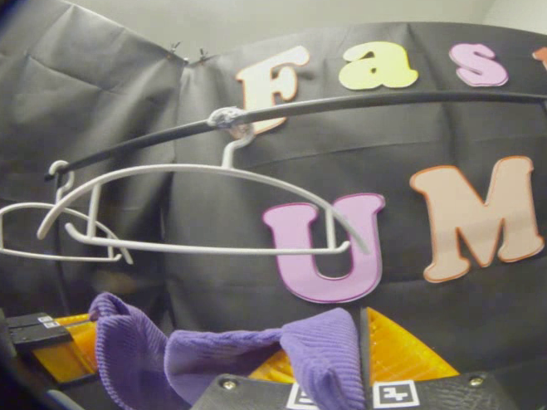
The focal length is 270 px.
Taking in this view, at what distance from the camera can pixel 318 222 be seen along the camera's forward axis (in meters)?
0.642

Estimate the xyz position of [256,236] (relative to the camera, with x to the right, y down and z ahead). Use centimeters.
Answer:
(-4.7, 9.0, 68.0)

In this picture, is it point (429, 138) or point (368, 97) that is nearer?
point (368, 97)

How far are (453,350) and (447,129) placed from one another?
0.643m

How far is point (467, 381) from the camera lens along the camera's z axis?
4.9 centimetres

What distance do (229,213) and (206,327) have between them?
13.88 inches

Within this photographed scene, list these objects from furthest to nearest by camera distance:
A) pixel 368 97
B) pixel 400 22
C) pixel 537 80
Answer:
pixel 400 22, pixel 537 80, pixel 368 97

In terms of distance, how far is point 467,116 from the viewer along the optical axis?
20.60 inches

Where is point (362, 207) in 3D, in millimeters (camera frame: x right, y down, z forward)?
(201, 8, 576)

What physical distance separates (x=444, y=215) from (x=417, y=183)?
0.104 meters

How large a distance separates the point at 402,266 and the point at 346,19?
1485mm

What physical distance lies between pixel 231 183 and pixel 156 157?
24.0 cm

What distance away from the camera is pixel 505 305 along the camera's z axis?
409 mm

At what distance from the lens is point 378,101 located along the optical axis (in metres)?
0.270

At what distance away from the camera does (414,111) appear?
1.897 feet

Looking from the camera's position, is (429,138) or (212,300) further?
(212,300)

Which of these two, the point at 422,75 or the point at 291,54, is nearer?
the point at 422,75

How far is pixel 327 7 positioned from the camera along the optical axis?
112.5 centimetres

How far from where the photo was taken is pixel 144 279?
2.018 ft

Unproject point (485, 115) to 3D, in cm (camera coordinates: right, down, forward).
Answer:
(55.0, -28.3, 50.4)

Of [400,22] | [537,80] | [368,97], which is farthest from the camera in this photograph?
[400,22]

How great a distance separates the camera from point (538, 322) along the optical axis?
348 millimetres

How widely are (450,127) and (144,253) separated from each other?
2.877ft
